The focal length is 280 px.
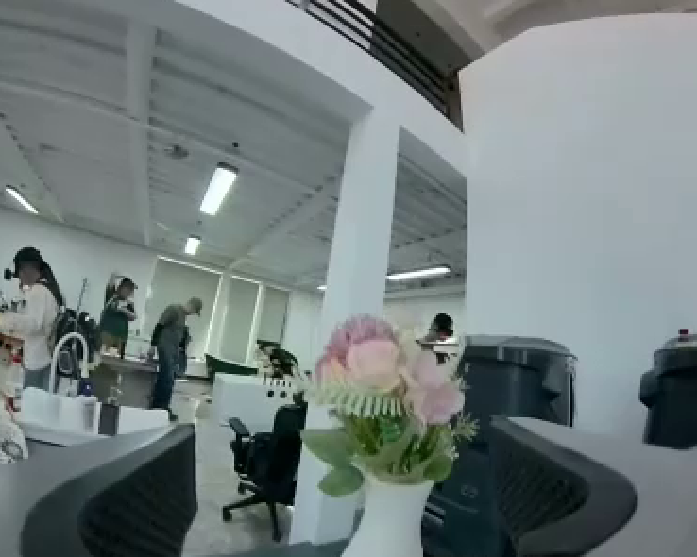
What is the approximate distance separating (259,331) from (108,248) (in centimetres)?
320.8

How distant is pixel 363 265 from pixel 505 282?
101.1cm

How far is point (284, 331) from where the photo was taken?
5.119 metres

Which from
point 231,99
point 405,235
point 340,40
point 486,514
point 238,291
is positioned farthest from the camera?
point 238,291

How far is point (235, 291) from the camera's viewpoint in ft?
16.267

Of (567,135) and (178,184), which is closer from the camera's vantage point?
(567,135)

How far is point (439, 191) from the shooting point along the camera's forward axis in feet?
9.243

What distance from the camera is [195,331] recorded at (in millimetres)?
4949

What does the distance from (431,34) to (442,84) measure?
2413 mm

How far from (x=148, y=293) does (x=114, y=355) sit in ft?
8.093

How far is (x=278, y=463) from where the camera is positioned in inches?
57.42

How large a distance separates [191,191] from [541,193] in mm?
3764

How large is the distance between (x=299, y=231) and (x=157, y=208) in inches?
89.79

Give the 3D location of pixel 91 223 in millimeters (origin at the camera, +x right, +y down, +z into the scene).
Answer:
(-4616, -1021, 4084)

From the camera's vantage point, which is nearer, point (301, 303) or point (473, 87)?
point (473, 87)

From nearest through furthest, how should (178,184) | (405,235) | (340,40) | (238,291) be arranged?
(340,40), (178,184), (405,235), (238,291)

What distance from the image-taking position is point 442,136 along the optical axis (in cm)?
202.3

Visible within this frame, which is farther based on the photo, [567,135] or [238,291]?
[238,291]

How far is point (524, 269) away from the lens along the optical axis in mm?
1644

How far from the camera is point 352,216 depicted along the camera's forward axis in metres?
1.480

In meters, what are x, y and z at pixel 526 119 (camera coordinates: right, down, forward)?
(1.339, -1.208, 1.814)

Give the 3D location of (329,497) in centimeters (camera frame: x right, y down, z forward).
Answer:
(-8.4, 99.8, 110.5)

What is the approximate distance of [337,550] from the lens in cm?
101.3
